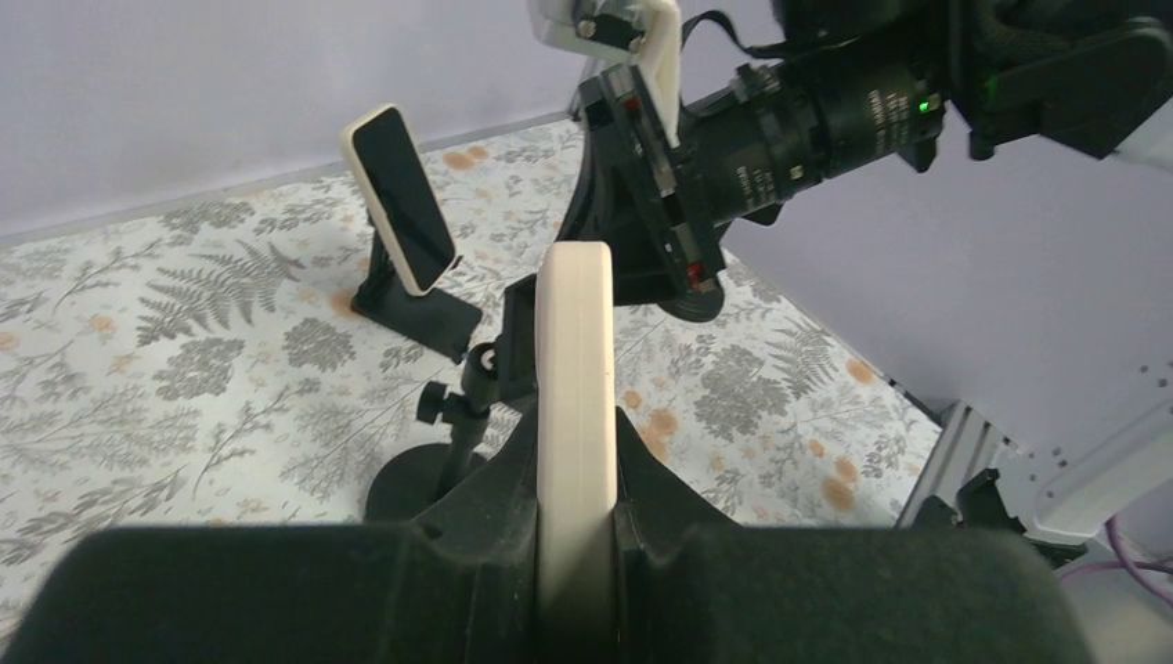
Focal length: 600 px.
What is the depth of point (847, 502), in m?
0.625
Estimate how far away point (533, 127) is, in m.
0.914
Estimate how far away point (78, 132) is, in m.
0.490
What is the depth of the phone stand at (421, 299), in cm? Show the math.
Real size ≈ 11.2 cm
Endpoints: (368, 273), (474, 326)
Apparent size = √((474 − 368)² + (326 − 273)²) = 119 px
Depth = focal length × real size / apparent size = 600 × 11.2 / 119 = 56.5 cm
